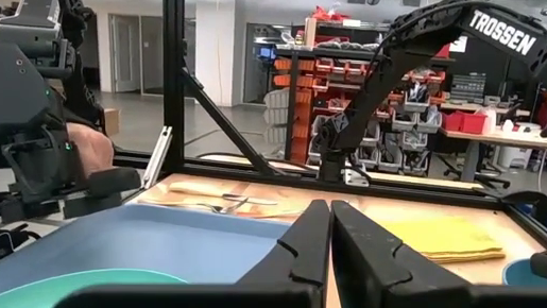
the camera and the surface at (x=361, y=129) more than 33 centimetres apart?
yes
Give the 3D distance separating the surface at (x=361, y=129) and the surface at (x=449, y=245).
27.7 centimetres
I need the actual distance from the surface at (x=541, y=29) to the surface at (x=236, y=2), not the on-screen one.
537.4 centimetres
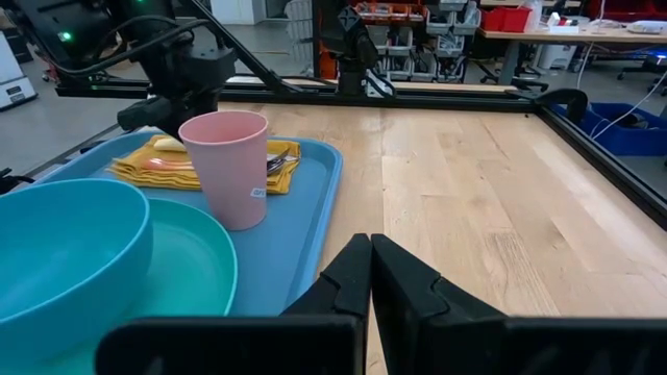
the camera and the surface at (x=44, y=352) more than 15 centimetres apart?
yes
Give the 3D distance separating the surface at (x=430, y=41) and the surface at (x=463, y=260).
236.8 centimetres
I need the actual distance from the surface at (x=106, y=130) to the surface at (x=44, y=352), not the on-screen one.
303.2 centimetres
